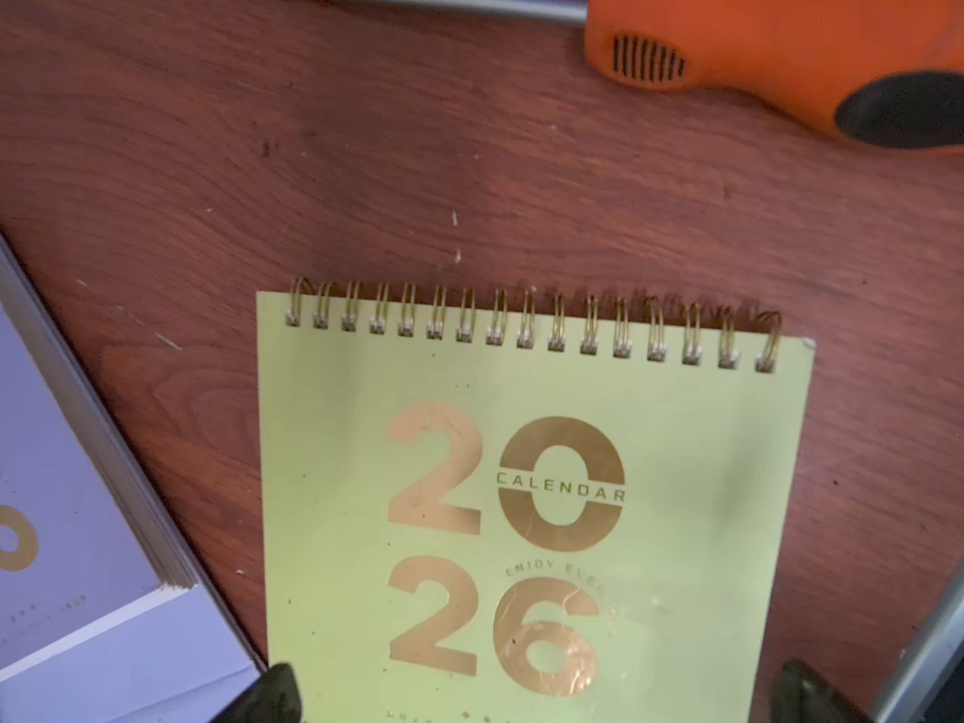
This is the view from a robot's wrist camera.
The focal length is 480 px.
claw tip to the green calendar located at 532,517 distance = 4.8 cm
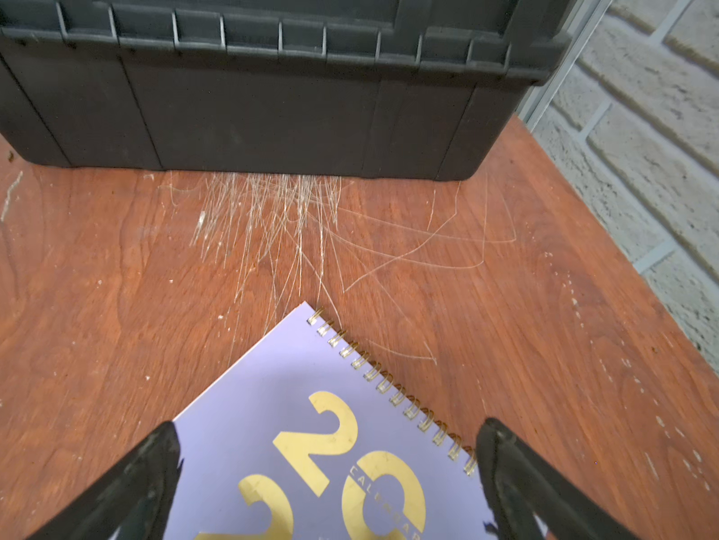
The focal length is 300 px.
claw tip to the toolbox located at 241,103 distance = 19.8 cm
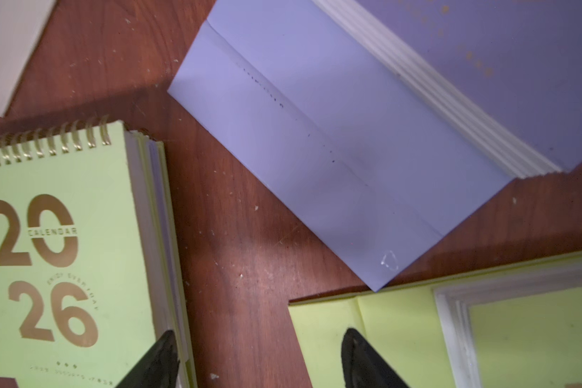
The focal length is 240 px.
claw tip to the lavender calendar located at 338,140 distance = 9.2 cm
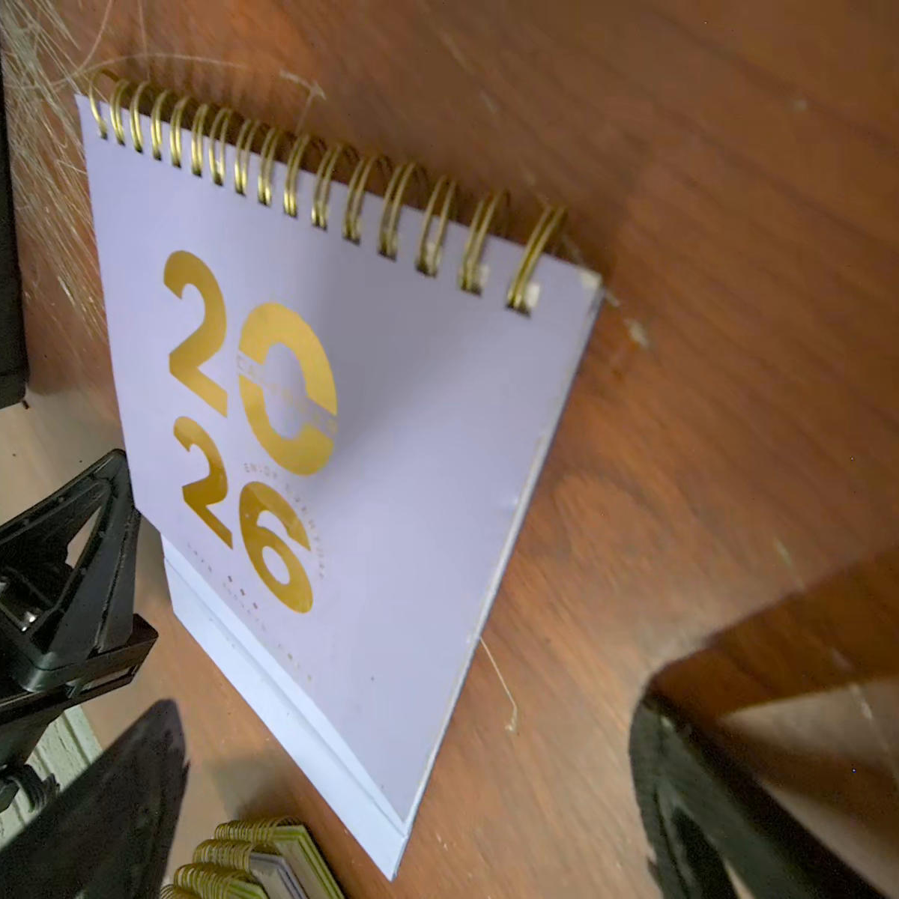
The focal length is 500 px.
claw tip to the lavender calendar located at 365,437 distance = 5.7 cm
